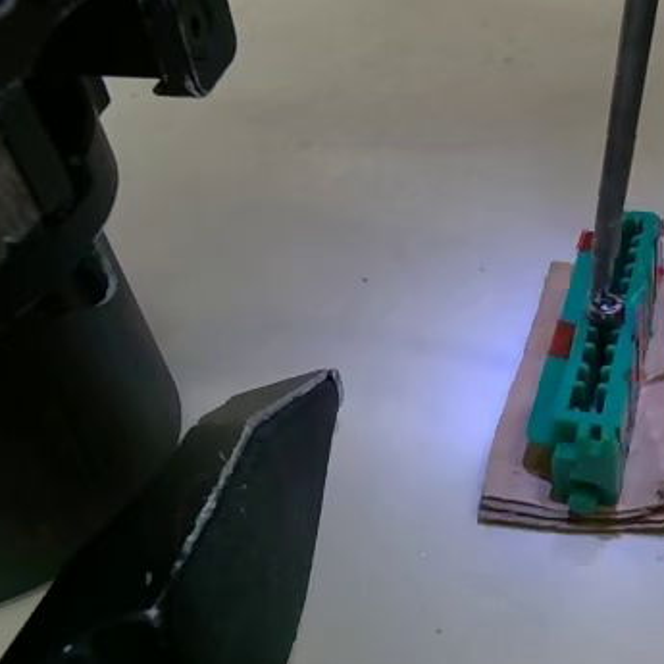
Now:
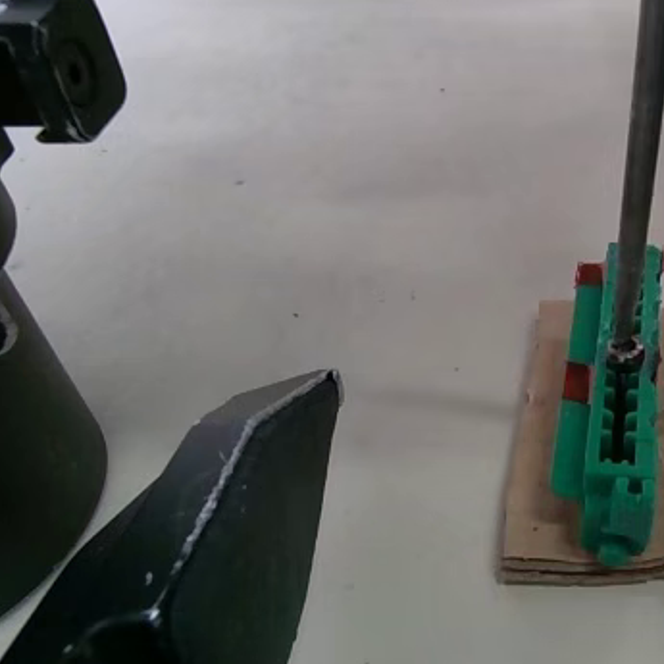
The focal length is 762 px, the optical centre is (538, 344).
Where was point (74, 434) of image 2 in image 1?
[155, 385]
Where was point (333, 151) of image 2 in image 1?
[402, 116]
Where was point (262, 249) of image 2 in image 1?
[333, 211]
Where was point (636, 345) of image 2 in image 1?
moved
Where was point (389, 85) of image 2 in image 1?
[458, 52]
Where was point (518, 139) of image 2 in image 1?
[588, 114]
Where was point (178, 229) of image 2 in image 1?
[248, 187]
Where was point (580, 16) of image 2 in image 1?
out of view
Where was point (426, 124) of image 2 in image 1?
[495, 94]
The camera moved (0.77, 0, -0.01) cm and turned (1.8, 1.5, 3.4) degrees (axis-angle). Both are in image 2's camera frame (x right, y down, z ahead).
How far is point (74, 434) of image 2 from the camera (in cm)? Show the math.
Match in image 1: (155, 385)
Lens distortion: small
Without the rotation = (155, 385) rotated by (-1.8, -1.5, -3.4) degrees = (133, 433)
Disparity in x = 133 - 74 = 59 px
Pixels from centre = 133 - 538 = -405 px
Depth = (focal length * move right - pixels from centre * move ahead) / disparity = (762 * 0.77 - (-405) * (-0.01)) / 59 = (586.74 - 4.05) / 59 = 582.69 / 59 = 9.9 cm
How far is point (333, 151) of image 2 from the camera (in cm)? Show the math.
Match in image 1: (402, 116)
Lens distortion: small
Without the rotation = (402, 116) rotated by (-1.8, -1.5, -3.4) degrees = (370, 150)
Disparity in x = 370 - 333 = 37 px
Pixels from centre = 370 - 538 = -168 px
Depth = (focal length * move right - pixels from centre * move ahead) / disparity = (762 * 0.77 - (-168) * (-0.01)) / 37 = (586.74 - 1.68) / 37 = 585.06 / 37 = 15.8 cm
